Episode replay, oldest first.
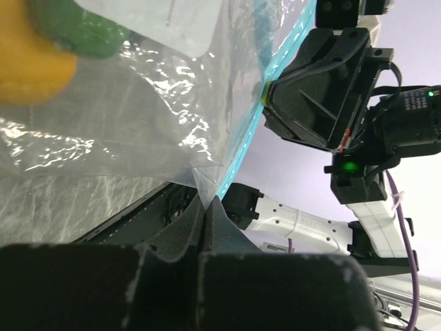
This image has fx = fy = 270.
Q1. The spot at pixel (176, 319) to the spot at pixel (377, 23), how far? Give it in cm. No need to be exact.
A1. around 29 centimetres

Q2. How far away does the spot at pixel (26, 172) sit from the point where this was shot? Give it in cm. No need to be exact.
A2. around 19 centimetres

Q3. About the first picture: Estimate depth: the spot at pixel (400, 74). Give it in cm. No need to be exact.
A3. around 24 centimetres

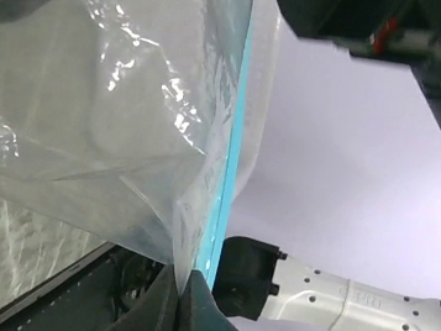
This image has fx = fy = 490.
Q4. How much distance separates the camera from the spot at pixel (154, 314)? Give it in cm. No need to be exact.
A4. around 10 centimetres

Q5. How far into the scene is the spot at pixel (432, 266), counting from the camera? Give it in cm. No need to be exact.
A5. around 79 centimetres

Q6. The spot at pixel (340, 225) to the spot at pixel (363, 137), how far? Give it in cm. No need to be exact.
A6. around 15 centimetres

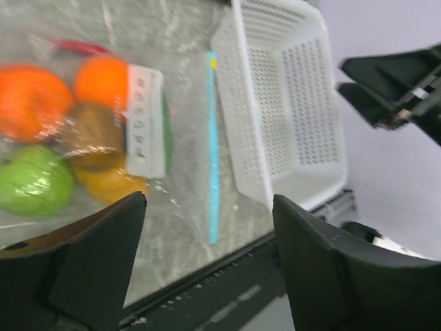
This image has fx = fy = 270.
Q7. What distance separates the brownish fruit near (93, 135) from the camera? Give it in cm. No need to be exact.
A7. around 25 centimetres

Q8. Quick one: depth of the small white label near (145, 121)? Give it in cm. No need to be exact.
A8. around 28 centimetres

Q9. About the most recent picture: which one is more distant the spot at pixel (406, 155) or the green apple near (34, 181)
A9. the spot at pixel (406, 155)

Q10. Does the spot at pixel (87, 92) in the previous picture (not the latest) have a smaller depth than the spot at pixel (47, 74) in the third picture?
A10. yes

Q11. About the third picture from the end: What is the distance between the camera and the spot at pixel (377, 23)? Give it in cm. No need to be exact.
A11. around 24 centimetres

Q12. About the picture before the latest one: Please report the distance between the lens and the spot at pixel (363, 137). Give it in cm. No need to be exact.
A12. around 78 centimetres

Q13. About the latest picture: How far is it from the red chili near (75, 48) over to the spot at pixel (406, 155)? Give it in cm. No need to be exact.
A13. around 75 centimetres

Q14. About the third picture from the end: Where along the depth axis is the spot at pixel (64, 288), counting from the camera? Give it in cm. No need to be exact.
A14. around 3 centimetres

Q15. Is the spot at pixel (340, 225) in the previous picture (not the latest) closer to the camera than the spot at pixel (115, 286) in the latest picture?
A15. no

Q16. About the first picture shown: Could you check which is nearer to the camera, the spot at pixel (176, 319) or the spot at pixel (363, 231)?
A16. the spot at pixel (176, 319)

